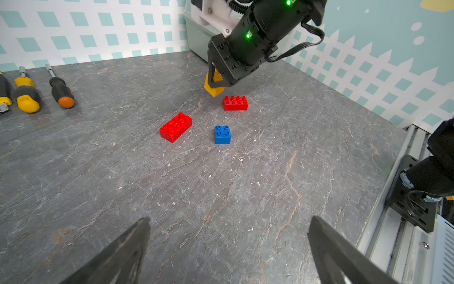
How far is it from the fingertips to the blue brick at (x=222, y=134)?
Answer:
23.9cm
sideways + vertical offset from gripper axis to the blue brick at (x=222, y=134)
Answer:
1.2cm to the left, 5.4cm down
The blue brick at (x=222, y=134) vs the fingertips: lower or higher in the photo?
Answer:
higher
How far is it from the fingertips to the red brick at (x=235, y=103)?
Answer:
34.1cm
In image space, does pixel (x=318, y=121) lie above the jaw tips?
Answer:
yes
